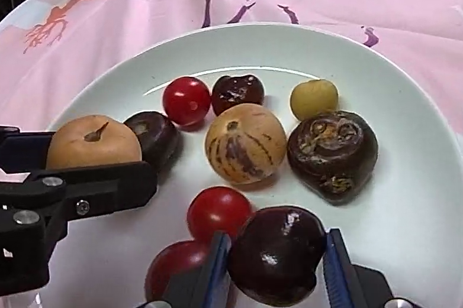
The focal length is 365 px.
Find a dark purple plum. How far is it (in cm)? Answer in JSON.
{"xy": [277, 257], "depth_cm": 10.2}
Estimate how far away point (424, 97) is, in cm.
17.9
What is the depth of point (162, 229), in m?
0.189
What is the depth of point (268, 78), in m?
0.232
